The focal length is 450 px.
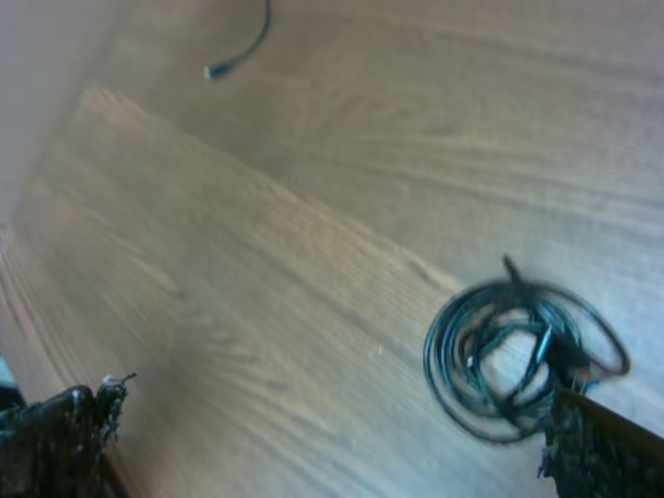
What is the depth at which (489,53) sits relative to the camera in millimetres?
410

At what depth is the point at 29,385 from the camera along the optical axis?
2.007 feet

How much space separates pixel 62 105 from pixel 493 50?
71.1 cm

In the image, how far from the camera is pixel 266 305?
45.3 centimetres

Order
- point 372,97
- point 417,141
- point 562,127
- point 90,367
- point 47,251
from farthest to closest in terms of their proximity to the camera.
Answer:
point 47,251, point 90,367, point 372,97, point 417,141, point 562,127

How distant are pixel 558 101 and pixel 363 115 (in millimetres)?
181

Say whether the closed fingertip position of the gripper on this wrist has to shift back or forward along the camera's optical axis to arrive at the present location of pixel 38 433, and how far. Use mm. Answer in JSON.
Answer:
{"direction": "back", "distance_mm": 23}

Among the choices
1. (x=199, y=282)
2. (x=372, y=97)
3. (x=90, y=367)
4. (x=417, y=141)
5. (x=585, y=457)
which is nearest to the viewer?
(x=585, y=457)

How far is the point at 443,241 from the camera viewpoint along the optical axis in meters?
0.38

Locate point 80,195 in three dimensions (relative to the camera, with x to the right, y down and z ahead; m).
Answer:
(-0.384, -0.081, 0.681)

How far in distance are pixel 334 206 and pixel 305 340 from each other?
0.13m

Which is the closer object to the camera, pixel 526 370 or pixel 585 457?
pixel 585 457

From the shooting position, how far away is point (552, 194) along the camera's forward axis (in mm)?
349

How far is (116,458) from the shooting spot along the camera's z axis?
496 millimetres

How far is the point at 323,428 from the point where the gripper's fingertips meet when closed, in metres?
0.32

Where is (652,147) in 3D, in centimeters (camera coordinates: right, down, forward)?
(23.4, -7.4, 32.4)

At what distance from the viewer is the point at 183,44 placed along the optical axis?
66.0cm

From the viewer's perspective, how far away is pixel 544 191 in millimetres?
353

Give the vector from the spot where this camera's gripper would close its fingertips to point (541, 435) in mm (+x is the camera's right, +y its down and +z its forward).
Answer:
(145, 94, 213)

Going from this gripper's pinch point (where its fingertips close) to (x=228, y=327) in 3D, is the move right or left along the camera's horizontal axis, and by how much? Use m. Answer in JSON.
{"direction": "left", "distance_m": 0.107}

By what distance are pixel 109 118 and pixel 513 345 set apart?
672mm

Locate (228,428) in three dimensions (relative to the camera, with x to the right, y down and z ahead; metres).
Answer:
(-0.100, 0.174, 0.435)

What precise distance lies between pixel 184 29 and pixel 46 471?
72.1 cm

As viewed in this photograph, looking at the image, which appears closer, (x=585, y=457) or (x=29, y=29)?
(x=585, y=457)

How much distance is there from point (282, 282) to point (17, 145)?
0.59 m

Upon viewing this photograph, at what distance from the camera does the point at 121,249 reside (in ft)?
1.96

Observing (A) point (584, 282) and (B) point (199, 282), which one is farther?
(B) point (199, 282)
